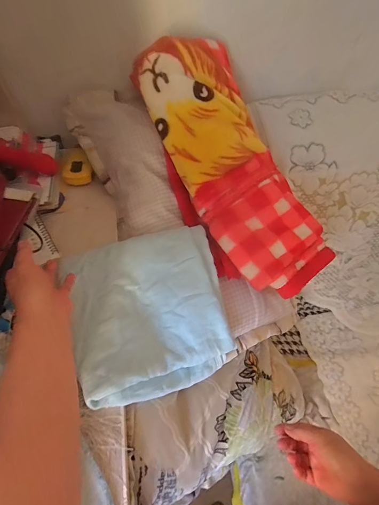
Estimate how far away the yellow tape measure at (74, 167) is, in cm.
77.3
